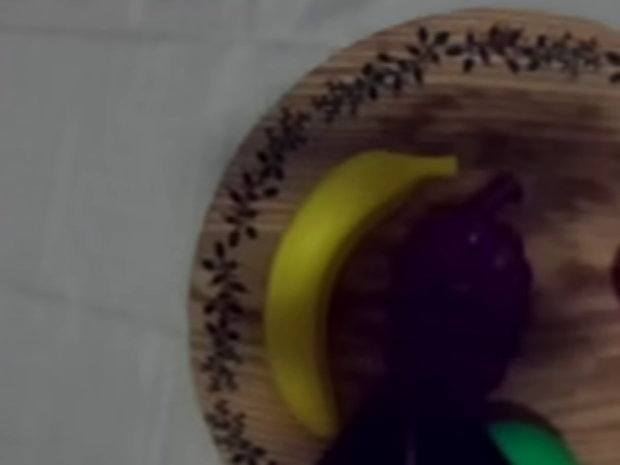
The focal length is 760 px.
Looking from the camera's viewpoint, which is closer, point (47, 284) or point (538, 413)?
point (538, 413)

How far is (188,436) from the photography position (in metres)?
0.399

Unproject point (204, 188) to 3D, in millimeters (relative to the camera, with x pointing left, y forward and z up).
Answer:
(57, 409, 23)

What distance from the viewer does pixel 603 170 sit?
34.3 centimetres

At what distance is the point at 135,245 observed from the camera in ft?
1.376

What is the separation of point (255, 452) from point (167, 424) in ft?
0.190

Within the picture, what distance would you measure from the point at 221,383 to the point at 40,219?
0.512 feet

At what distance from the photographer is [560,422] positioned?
339mm

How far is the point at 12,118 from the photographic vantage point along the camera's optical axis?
0.456 metres

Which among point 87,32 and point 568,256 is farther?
point 87,32

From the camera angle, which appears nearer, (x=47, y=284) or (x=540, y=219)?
(x=540, y=219)

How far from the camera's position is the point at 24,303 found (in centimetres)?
44.0

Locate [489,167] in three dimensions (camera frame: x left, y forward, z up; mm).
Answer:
(-87, 362, 32)

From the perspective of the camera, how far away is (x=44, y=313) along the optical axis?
43.5cm

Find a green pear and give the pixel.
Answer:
(544,464)

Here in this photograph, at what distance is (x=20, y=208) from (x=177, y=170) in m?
0.113

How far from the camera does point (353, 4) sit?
393 millimetres

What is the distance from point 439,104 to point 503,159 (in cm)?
4.2
